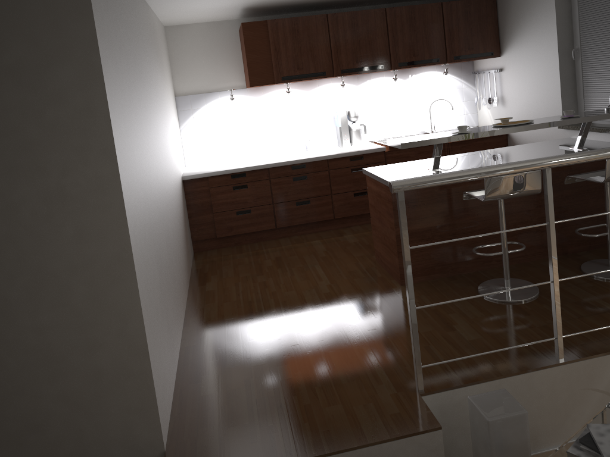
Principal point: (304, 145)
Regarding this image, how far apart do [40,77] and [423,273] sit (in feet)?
9.46

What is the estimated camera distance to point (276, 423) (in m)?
2.42

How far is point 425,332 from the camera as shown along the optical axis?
3104 millimetres

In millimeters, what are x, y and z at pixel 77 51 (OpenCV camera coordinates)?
(-923, -380, 2114)

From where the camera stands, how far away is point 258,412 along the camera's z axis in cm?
253

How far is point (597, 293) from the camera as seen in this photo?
3329mm

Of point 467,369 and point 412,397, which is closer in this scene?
point 412,397

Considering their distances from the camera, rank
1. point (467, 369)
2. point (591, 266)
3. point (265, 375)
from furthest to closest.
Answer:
1. point (591, 266)
2. point (265, 375)
3. point (467, 369)

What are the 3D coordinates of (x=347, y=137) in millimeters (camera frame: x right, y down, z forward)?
(475, -89, 5816)

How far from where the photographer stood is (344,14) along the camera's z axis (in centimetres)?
528

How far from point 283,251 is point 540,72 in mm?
2988

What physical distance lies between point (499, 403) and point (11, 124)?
2409mm

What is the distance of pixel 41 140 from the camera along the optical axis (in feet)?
6.96

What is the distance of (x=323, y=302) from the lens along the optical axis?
3702 millimetres

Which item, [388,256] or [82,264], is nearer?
[82,264]

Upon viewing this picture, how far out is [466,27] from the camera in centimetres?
550

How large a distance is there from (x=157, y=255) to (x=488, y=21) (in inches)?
169

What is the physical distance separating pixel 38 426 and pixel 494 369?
214cm

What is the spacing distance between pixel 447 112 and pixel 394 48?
1289 mm

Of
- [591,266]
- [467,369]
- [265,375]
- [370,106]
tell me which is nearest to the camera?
[467,369]

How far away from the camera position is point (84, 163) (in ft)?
7.08

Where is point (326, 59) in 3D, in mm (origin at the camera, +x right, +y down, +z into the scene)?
(220, -866, 5288)

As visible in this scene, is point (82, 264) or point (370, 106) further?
point (370, 106)
